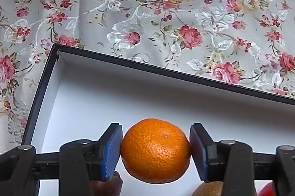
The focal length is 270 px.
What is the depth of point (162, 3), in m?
0.275
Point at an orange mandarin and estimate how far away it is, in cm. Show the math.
Location: (154, 151)
Endpoints: (124, 136), (187, 167)
Apparent span = sqrt((187 - 124)**2 + (167 - 136)**2) = 70 px
Actual span ~ 3.4 cm
Depth = focal length * actual span / apparent span = 270 * 3.4 / 70 = 13.1 cm
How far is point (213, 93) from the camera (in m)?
0.225
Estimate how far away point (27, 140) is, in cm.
18.1
